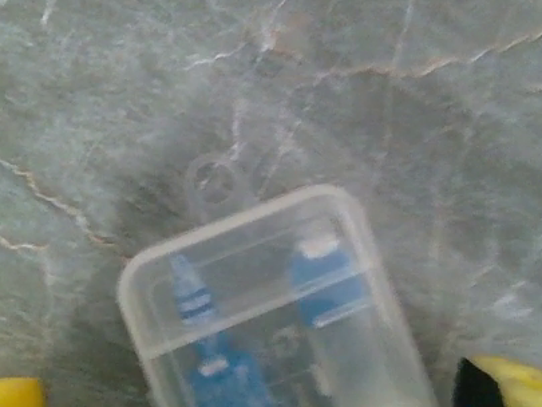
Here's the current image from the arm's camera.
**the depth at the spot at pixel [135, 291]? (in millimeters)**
Close to 94 millimeters.

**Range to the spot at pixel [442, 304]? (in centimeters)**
Looks like 10.4 centimeters.

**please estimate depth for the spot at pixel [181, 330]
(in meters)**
0.096 meters.

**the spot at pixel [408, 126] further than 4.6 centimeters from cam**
yes

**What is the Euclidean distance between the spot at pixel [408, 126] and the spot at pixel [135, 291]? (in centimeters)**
Somewhere around 6.0 centimeters.

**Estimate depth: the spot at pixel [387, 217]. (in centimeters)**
The camera is 10.2 centimeters from the spot at pixel [387, 217].

